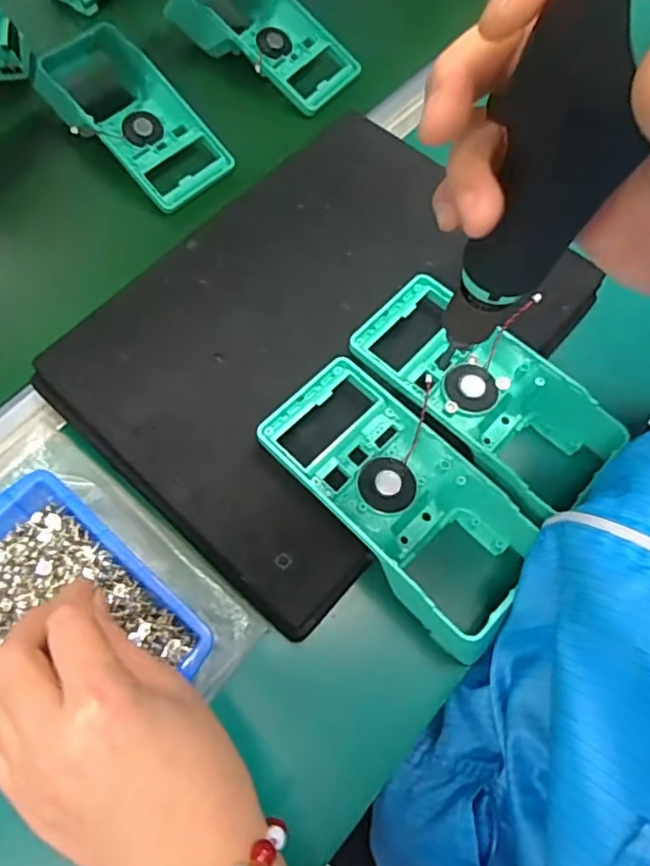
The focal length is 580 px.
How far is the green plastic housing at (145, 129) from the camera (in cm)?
50.0
